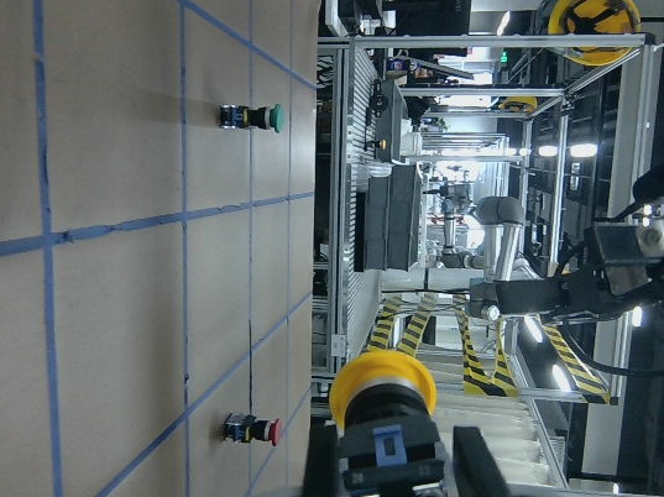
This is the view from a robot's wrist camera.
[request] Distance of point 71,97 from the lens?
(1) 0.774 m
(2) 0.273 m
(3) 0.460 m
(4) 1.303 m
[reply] (3)
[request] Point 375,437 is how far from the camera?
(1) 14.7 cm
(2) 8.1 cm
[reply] (1)
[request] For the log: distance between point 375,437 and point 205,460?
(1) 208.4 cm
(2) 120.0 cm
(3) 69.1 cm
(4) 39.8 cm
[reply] (3)
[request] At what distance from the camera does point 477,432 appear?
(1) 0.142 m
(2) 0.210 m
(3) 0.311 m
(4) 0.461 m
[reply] (1)
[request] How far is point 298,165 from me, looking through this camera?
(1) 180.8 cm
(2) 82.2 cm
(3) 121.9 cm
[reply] (3)
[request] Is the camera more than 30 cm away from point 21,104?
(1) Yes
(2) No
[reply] (1)
